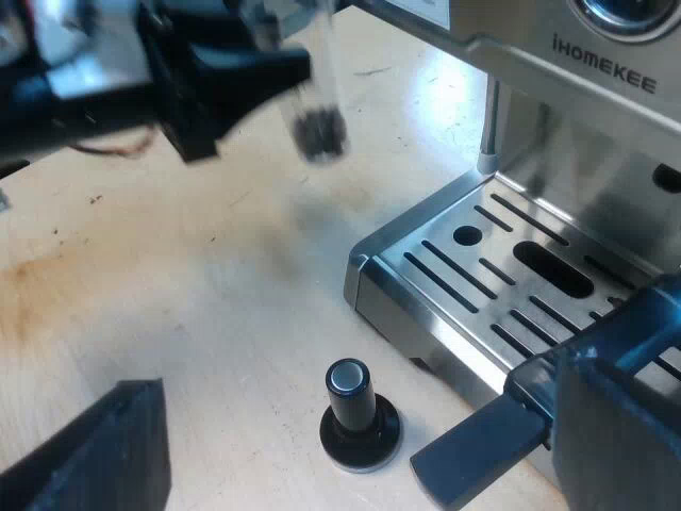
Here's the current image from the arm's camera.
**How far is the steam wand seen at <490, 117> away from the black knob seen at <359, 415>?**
0.199 m

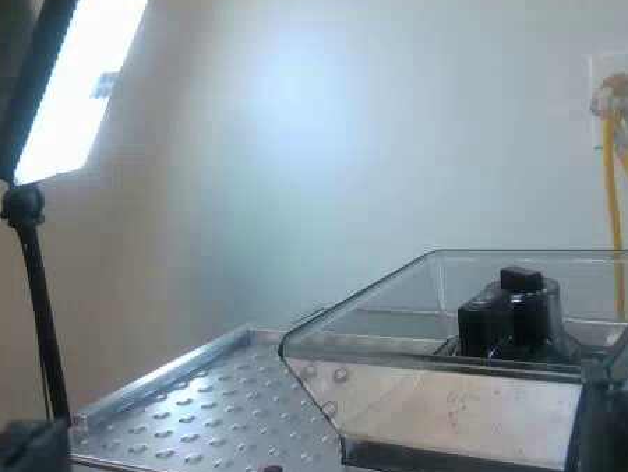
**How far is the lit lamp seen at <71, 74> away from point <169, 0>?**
0.284 m

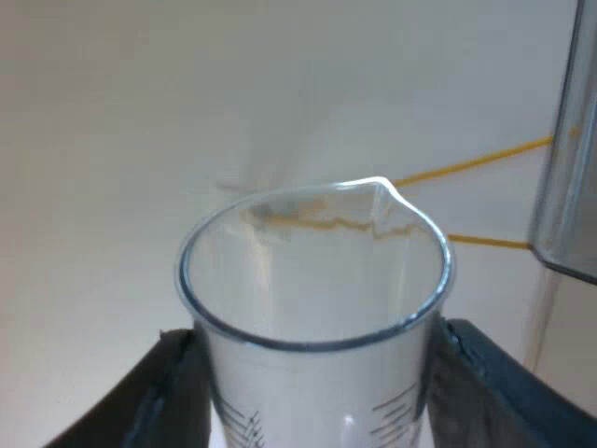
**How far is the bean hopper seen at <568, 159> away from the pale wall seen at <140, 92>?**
0.753 m

